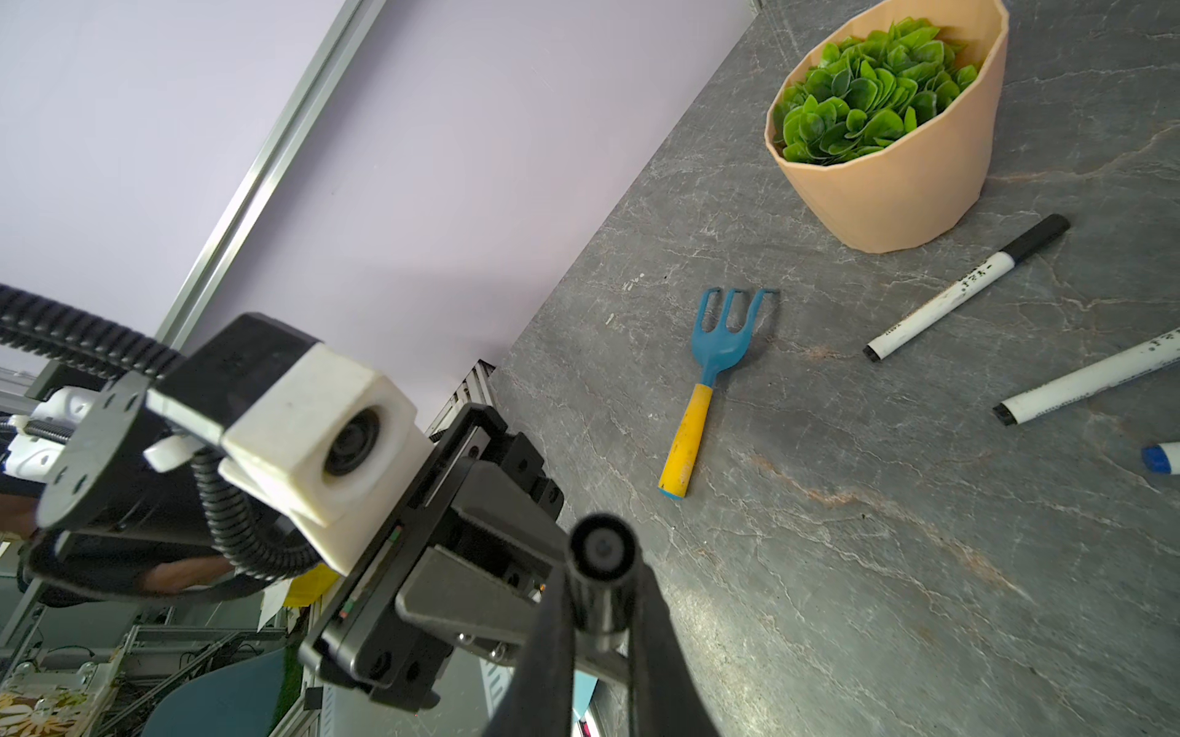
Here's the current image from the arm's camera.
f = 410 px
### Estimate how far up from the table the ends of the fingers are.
10.5 in

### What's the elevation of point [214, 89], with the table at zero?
17.7 in

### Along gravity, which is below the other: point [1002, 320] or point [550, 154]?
point [1002, 320]

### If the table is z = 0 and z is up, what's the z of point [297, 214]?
13.2 in

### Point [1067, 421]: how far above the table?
0.0 in

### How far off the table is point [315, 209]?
12.6 in

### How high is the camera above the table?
13.6 in

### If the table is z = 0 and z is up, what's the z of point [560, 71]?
6.7 in

